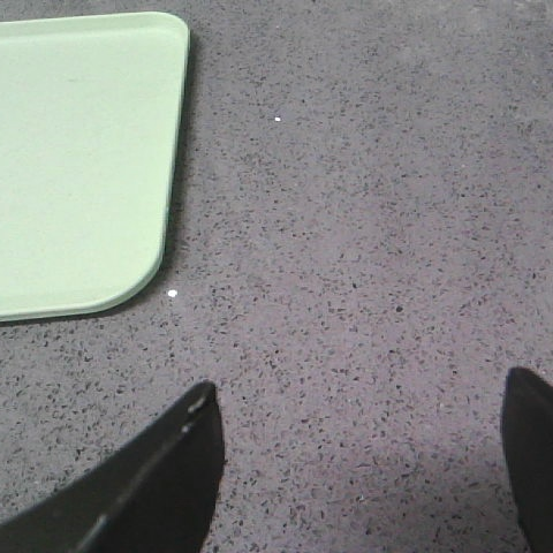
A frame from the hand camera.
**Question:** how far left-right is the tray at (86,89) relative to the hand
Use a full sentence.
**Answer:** The left/right displacement of the tray relative to the tool tip is 0.191 m to the left.

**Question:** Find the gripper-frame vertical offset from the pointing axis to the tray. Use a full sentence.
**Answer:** Viewed through the wrist-mounted camera, the tray is displaced vertically from the gripper's boresight by 0.045 m up.

